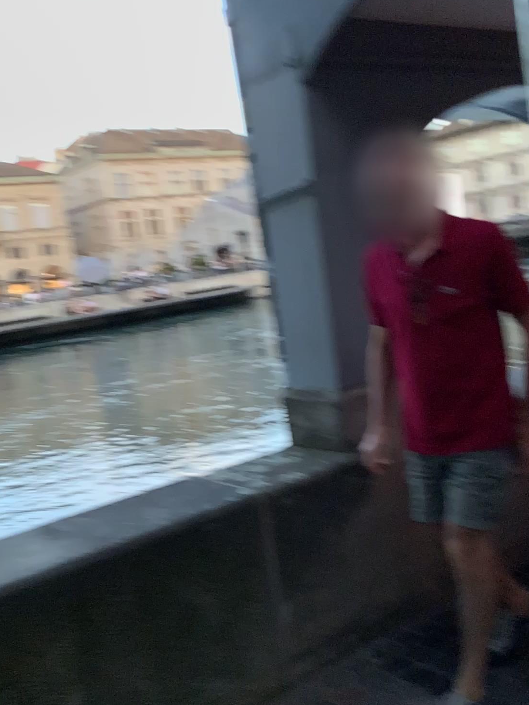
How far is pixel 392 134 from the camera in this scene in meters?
2.94

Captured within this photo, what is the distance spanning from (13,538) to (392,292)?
1.33m

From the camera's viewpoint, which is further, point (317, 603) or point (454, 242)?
point (317, 603)

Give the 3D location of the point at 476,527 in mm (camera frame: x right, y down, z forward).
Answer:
(596, 493, 2159)

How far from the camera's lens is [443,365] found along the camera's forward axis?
7.01 feet

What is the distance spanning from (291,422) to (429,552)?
73 centimetres

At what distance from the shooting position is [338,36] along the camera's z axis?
2.77 meters

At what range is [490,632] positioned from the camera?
2684mm

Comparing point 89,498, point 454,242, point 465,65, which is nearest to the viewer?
point 454,242

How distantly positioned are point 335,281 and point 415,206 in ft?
2.39

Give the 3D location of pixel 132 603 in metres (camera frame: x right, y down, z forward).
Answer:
(-0.38, 0.73, 2.18)

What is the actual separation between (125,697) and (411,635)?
3.56 ft

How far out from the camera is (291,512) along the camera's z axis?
2.55 m

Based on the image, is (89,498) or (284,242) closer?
(89,498)

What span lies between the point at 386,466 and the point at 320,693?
0.81 metres

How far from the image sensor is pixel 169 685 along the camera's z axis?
2253mm

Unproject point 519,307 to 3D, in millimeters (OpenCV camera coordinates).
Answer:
(687, -122, 2091)

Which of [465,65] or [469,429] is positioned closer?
[469,429]

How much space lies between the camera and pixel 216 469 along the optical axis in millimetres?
2701

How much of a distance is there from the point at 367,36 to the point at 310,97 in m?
0.40

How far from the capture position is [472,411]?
2.15m

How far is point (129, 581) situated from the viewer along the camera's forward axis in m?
2.18

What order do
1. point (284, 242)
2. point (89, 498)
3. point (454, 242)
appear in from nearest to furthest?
point (454, 242) < point (89, 498) < point (284, 242)
